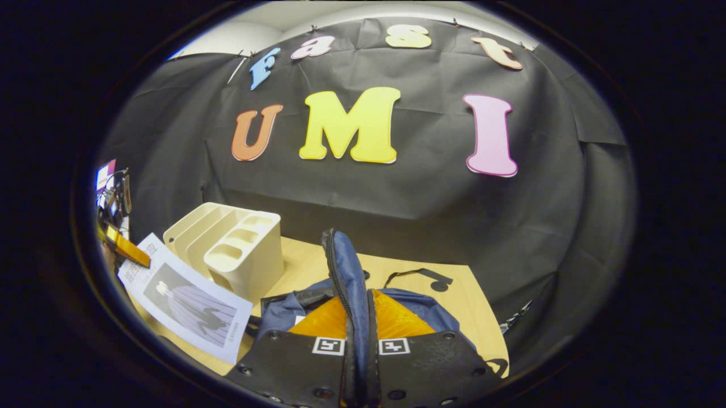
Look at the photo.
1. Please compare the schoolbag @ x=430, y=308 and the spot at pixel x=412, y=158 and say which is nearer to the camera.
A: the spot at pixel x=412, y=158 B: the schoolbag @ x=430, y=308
B: the schoolbag @ x=430, y=308
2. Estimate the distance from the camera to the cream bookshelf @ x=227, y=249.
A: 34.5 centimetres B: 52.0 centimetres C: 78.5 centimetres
A: 34.5 centimetres
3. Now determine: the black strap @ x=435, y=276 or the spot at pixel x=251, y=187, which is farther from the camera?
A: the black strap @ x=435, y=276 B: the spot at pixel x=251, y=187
B: the spot at pixel x=251, y=187
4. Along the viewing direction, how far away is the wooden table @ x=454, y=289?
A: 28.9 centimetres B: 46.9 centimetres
B: 46.9 centimetres
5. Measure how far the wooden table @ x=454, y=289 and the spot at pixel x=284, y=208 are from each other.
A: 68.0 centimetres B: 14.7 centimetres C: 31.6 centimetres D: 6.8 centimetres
A: 68.0 centimetres
